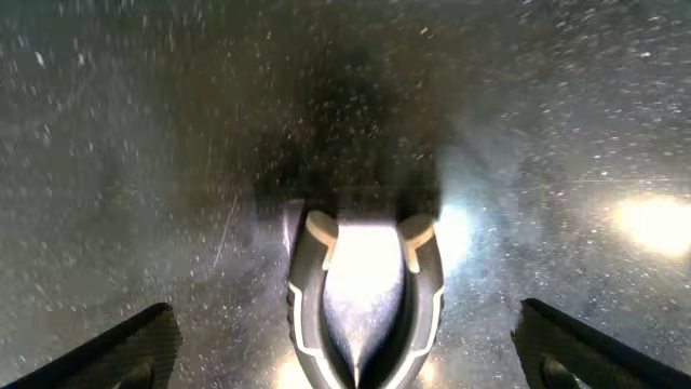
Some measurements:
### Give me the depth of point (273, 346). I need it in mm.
151 millimetres.

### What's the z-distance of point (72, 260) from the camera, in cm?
13.6 centimetres.

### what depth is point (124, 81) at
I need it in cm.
11.8 centimetres.

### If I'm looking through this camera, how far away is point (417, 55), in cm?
12.0 centimetres.

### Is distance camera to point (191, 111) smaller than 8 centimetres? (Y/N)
N.

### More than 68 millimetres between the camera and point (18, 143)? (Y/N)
Y.

